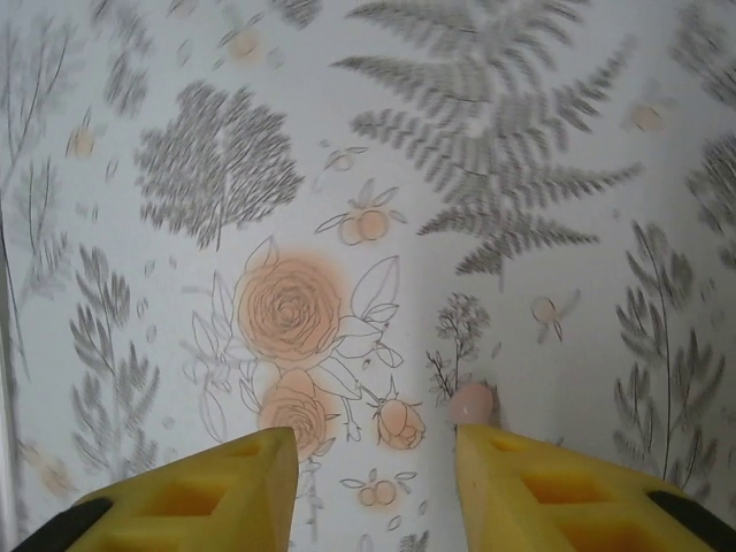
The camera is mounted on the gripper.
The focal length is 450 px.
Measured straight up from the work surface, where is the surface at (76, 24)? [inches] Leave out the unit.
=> 0.0
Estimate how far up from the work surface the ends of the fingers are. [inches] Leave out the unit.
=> 2.7
